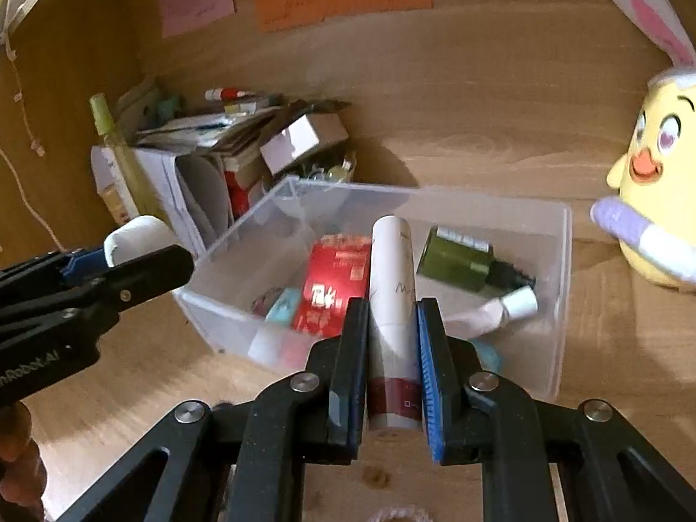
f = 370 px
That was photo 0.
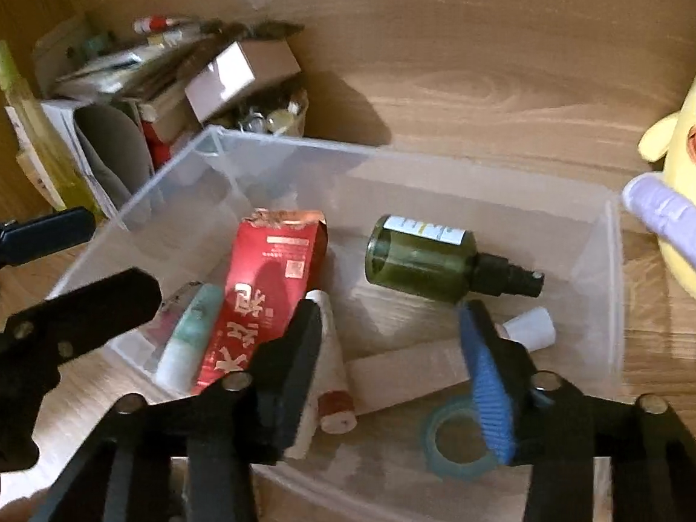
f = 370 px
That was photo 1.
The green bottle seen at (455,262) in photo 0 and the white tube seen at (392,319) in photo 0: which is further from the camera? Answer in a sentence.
The more distant is the green bottle.
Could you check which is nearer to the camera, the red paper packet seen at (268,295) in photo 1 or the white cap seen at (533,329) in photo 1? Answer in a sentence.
Pretty sure it's the white cap.
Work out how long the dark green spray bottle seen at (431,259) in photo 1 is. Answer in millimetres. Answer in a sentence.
That's around 96mm.
